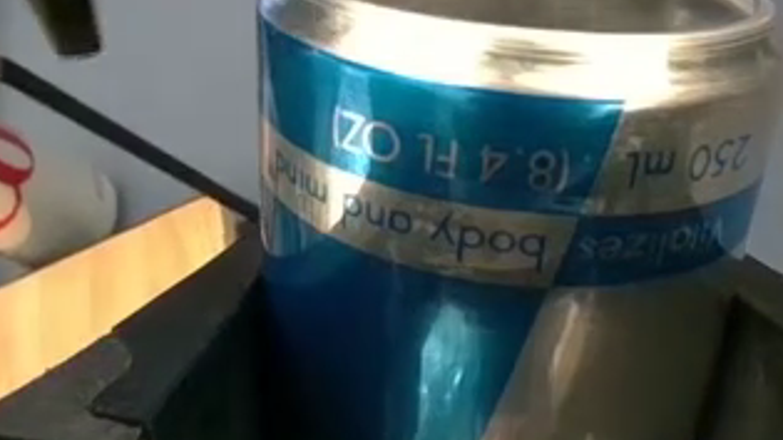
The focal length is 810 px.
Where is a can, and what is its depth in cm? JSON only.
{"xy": [525, 100], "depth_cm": 6.5}
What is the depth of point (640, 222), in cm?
7.0
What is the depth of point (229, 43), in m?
0.49
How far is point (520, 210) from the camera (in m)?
0.07
